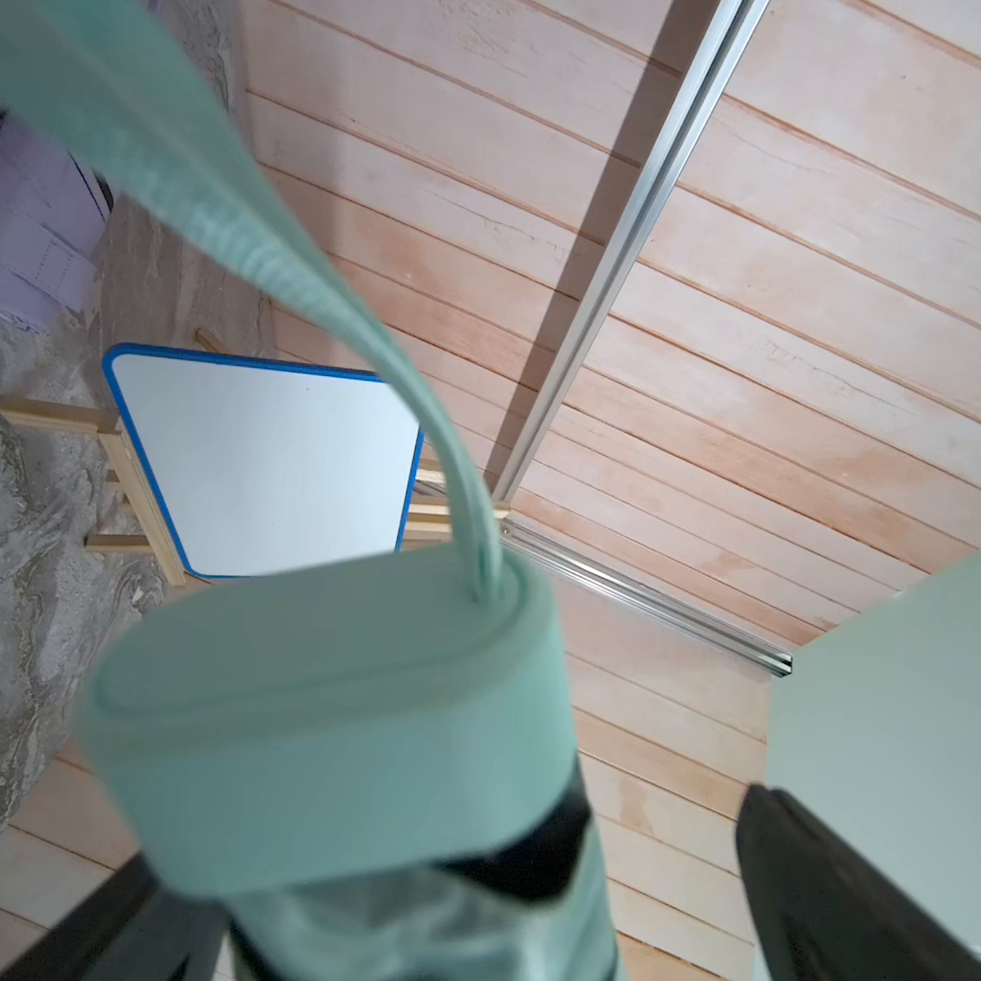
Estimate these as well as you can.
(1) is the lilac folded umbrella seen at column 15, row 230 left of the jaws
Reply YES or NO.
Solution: YES
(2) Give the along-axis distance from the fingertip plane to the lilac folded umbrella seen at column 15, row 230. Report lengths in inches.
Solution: I'd say 10.8 in.
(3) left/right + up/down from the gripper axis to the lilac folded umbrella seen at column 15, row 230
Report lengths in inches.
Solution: Go 10.3 in to the left and 3.0 in up.
